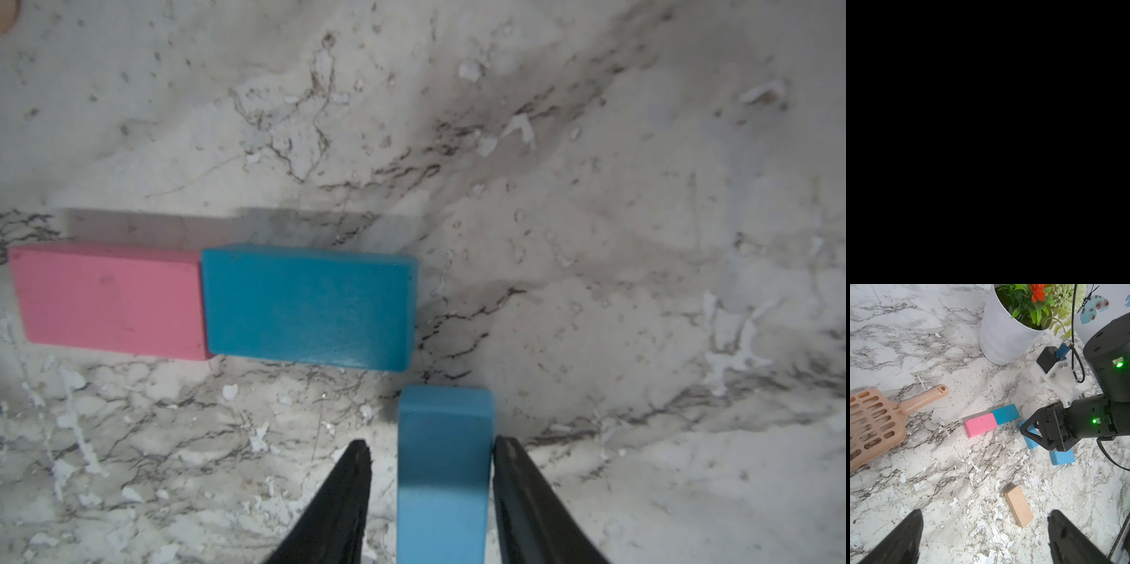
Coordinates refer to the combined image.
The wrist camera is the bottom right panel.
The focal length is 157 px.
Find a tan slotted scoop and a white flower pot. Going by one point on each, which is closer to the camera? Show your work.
Tan slotted scoop: at (855, 427), depth ≈ 20.8 cm
White flower pot: at (1006, 337), depth ≈ 28.9 cm
Depths: 20.8 < 28.9
Answer: tan slotted scoop
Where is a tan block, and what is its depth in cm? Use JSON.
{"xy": [1019, 506], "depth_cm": 27.4}
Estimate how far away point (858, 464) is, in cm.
20.5
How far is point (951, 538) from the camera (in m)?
0.234
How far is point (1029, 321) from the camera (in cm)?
28.0
